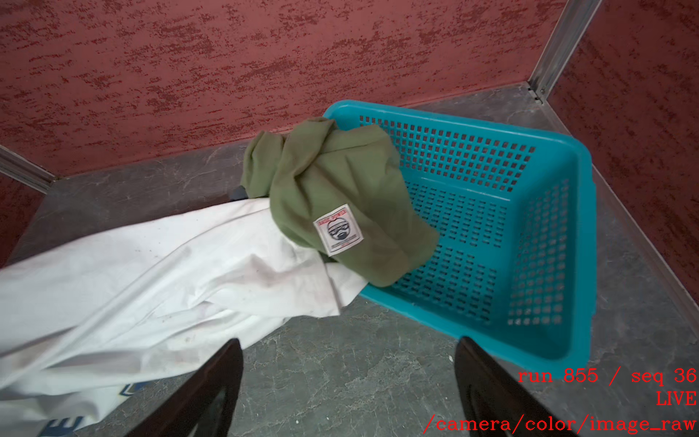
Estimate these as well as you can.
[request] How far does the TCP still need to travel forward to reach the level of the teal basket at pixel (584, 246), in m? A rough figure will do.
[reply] 0.13 metres more.
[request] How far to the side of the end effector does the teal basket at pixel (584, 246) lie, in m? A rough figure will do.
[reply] Looks like 0.23 metres to the right.
